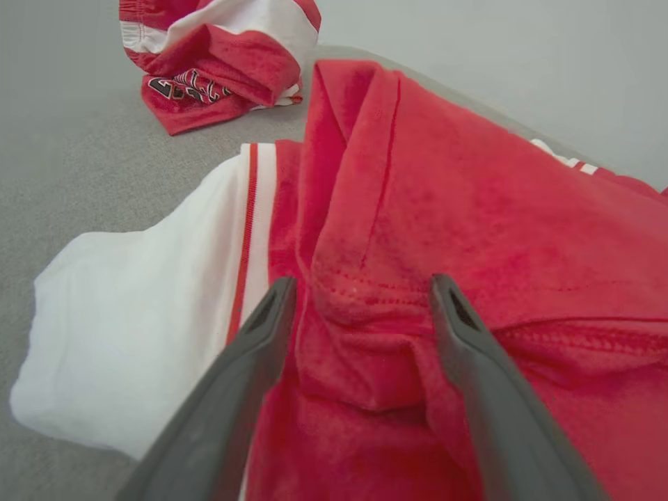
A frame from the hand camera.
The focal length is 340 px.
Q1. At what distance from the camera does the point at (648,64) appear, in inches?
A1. Looks like 12.7 in.

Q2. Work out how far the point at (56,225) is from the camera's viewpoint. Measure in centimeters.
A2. Maybe 23.2 cm.

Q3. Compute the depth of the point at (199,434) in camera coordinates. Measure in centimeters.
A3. About 6.4 cm.

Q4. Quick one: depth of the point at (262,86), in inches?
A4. Depth: 10.2 in.

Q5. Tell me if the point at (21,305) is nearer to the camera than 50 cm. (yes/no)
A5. Yes

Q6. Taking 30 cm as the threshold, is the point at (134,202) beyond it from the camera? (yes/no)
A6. No

